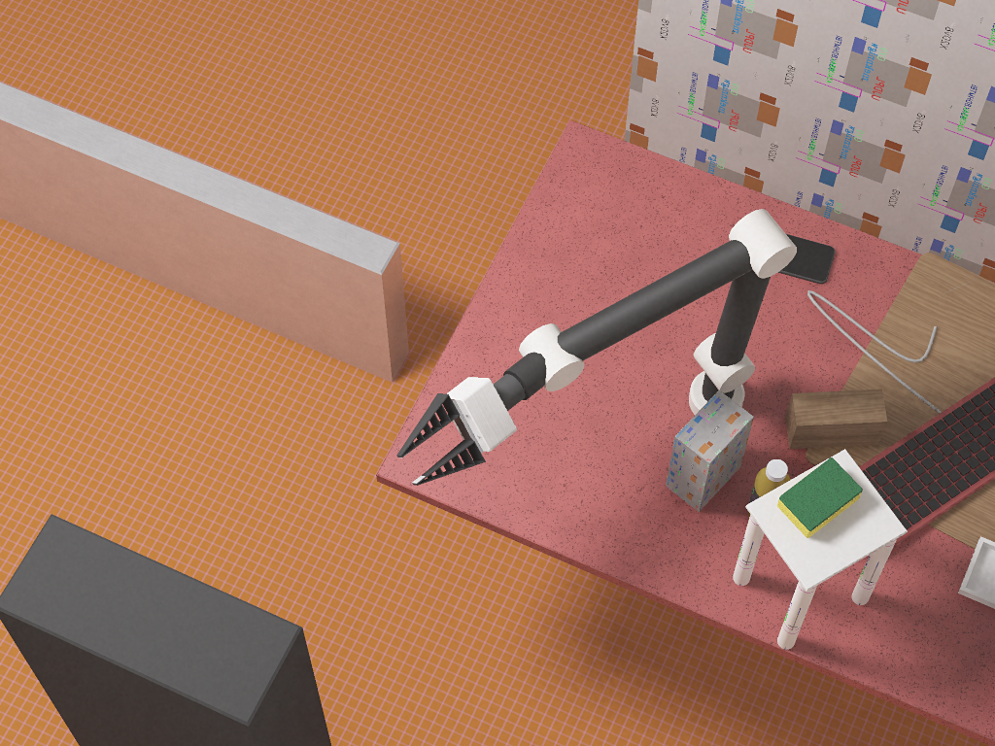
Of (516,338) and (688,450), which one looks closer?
(688,450)

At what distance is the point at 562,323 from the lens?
10.206 ft

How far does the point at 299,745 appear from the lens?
3103 mm

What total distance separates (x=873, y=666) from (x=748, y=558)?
9.76 inches

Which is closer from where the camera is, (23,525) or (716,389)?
(716,389)

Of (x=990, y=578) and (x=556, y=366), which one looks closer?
(x=556, y=366)

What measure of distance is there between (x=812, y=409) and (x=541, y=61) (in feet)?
4.81

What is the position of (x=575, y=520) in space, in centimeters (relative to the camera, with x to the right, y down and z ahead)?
(11.8, 22.1, 295.3)

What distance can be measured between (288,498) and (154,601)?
0.87 metres

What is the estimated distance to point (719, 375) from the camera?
289.9 cm

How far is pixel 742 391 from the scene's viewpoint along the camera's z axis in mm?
3016

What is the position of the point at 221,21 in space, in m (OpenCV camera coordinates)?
(-0.594, -0.754, 4.218)

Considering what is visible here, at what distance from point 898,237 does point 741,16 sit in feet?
1.97

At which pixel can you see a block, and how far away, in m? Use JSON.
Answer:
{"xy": [836, 419], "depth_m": 2.940}

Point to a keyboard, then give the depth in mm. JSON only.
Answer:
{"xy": [938, 461], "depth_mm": 2977}

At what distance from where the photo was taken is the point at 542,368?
2.68m

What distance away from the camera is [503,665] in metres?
3.54

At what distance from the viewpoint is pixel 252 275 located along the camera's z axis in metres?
3.68

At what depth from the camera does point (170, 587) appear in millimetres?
2849
